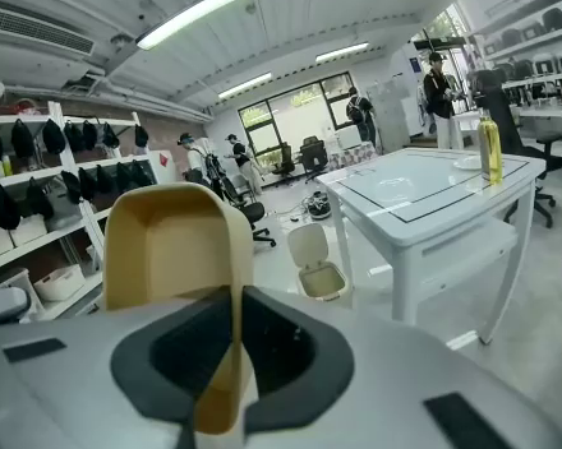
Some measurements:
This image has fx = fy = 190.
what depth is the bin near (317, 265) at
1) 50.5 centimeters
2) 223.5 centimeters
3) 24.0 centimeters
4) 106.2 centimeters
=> 4
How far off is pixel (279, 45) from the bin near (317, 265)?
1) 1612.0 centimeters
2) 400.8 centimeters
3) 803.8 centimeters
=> 2
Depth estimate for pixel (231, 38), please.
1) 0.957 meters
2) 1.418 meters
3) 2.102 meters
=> 3
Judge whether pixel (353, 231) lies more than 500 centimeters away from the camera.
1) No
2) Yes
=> 1
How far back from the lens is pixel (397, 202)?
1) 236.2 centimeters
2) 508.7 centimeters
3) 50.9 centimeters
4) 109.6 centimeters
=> 3
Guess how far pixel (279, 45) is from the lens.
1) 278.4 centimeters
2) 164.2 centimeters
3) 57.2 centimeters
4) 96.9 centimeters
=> 1
